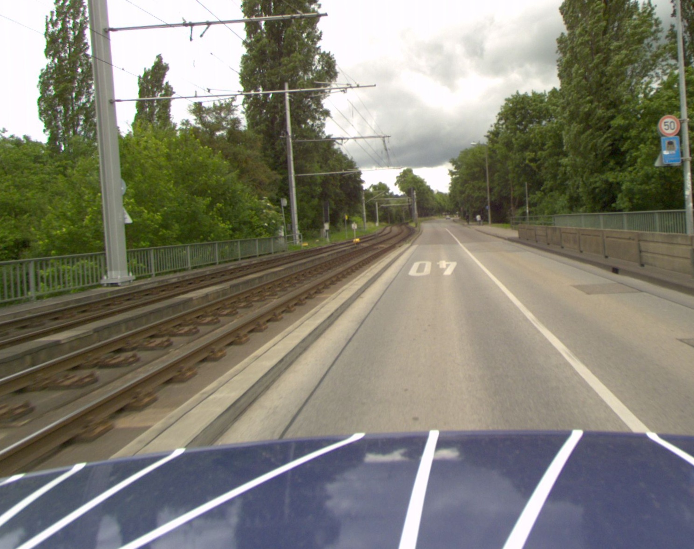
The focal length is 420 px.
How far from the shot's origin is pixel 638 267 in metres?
8.79

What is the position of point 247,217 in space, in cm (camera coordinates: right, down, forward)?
(-522, -325, 2499)

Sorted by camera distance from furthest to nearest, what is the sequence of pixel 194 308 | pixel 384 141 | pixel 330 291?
pixel 384 141 > pixel 330 291 > pixel 194 308

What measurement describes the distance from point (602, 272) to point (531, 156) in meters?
28.0

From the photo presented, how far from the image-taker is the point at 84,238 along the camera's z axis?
17333mm

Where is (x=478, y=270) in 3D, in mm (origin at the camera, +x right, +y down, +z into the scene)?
(4260, -111, 13109)

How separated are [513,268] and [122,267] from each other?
1148 centimetres

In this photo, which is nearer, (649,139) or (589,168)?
(649,139)

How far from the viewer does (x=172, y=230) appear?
59.9 feet

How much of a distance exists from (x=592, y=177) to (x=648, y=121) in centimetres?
506

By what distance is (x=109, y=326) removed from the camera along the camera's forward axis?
8926 millimetres

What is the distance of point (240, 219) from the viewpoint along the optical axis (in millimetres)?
23548

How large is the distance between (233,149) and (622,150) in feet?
81.6

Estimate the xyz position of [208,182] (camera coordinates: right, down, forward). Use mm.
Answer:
(-5780, -4103, 19825)

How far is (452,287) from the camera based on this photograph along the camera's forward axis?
32.2 ft

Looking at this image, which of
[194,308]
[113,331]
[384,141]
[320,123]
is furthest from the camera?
[320,123]

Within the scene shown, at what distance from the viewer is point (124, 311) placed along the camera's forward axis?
1120cm

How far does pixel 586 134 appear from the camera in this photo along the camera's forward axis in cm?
2536

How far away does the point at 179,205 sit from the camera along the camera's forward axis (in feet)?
61.9

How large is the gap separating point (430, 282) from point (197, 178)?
14876mm

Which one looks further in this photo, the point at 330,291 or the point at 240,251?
the point at 240,251

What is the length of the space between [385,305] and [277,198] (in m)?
23.1

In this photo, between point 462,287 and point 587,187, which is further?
point 587,187
